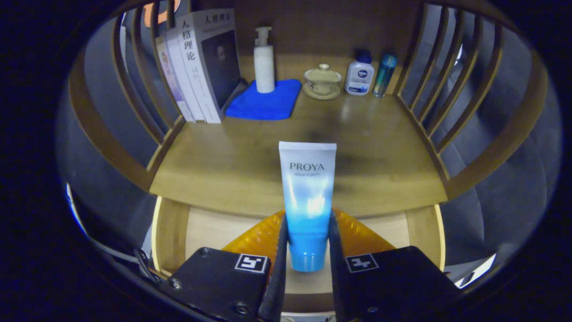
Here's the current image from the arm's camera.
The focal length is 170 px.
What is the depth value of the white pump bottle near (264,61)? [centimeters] roughly 31.9 cm
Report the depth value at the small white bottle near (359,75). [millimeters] roughly 353 mm
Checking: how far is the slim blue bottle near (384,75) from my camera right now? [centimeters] roughly 36.7 cm
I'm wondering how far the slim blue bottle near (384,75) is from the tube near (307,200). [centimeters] roughly 39.5 cm
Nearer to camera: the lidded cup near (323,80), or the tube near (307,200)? the tube
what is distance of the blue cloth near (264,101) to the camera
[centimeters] roughly 34.0 cm
